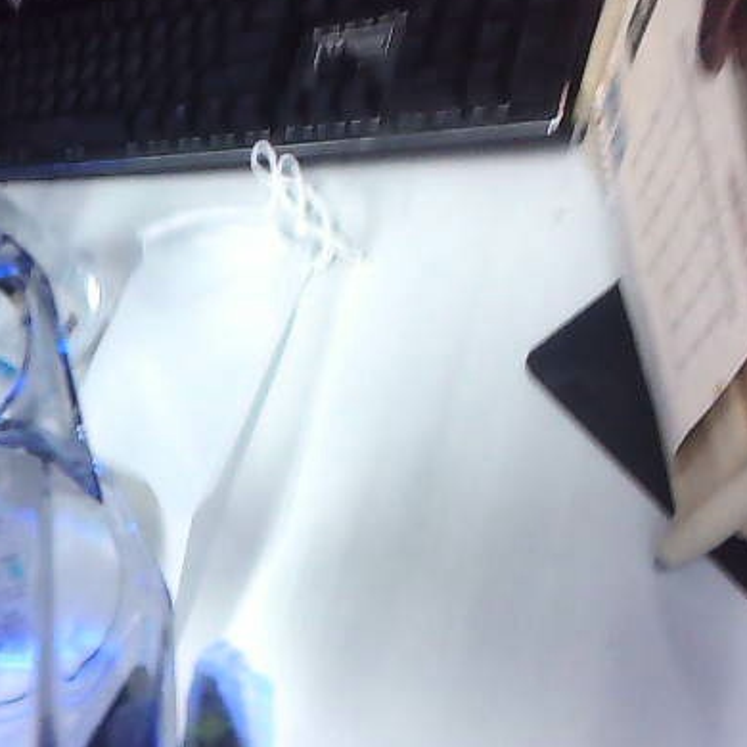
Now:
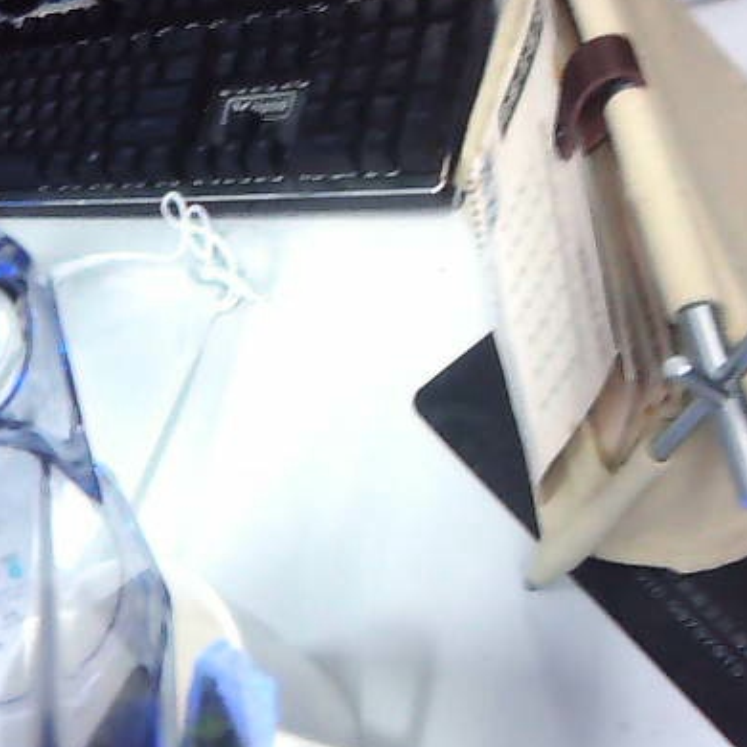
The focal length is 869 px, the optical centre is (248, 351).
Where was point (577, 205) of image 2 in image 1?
[725, 128]
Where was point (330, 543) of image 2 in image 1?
[434, 514]
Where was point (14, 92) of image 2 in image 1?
[101, 48]
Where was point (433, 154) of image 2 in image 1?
[549, 84]
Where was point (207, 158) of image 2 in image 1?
[299, 103]
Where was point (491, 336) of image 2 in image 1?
[617, 286]
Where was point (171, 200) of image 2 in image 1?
[260, 150]
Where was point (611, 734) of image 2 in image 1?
out of view
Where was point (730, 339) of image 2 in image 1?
out of view
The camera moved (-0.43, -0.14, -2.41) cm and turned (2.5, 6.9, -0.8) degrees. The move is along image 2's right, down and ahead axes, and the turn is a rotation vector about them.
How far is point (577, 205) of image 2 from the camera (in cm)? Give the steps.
Same point in image 1: (725, 128)
Lens distortion: small
With the camera's turn undone = (725, 128) rotated by (-2.5, -6.9, 0.8) degrees = (595, 185)
Parallax in y = 185 - 205 = -20 px
Pixels from centre = 185 - 351 = -166 px
Depth = (focal length * move down - pixels from centre * move ahead) / parallax = (869 * (-0.14) - (-166) * (-2.41)) / (-20) = (-121.66 - 400.06) / (-20) = -521.72 / (-20) = 26.1 cm
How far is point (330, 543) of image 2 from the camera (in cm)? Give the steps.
Same point in image 1: (434, 514)
Lens distortion: small
With the camera's turn undone = (434, 514) rotated by (-2.5, -6.9, 0.8) degrees = (325, 552)
Parallax in y = 552 - 543 = 9 px, too small to triangulate
Estimated depth: about 37.1 cm
